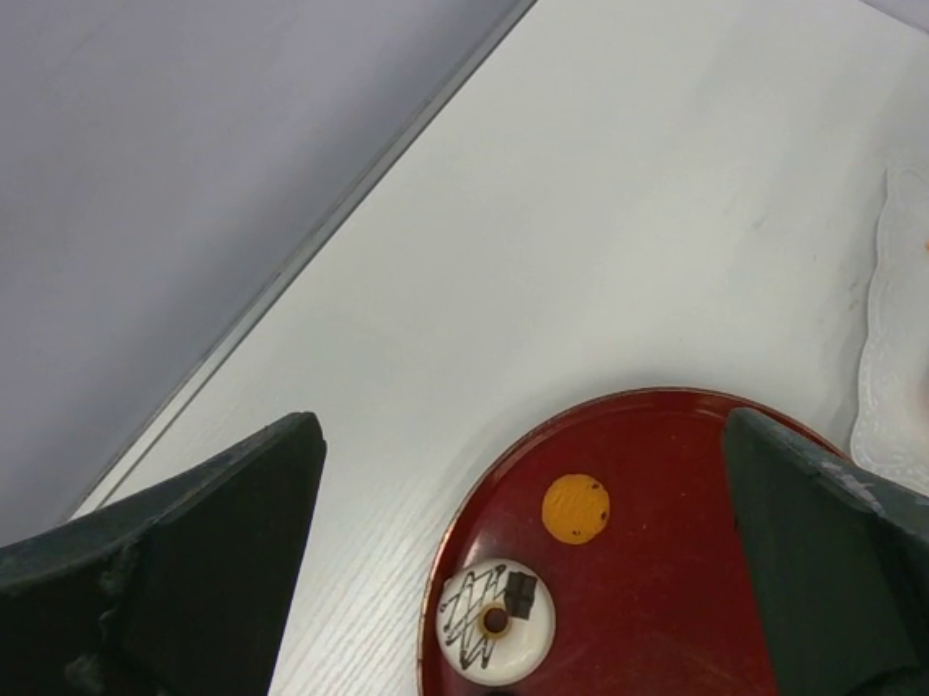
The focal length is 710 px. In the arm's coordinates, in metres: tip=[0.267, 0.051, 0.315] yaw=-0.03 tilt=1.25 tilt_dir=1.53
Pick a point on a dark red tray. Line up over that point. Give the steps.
Dark red tray: pixel (656, 660)
Spot straight below the gripper: (512, 546)
Offset right in the image ≈ 0.084 m
Offset up in the image ≈ -0.066 m
Image right, in the arm's axes = (cos(yaw), sin(yaw)) = (cos(-0.03), sin(-0.03)) = (1.000, -0.030)
Image up, in the arm's axes = (-sin(yaw), cos(yaw)) = (0.030, 1.000)
Move = offset right × image right + offset up × image up = 0.084 × (1.000, -0.030) + (-0.066) × (0.030, 1.000) = (0.082, -0.069) m
Goal = tip + move = (0.267, 0.051) + (0.082, -0.069) = (0.349, -0.018) m
Distance to move = √(0.082² + (-0.069)²) = 0.107 m
Lined up before the move (within 0.02 m)? 0.107 ≥ 0.02, so no
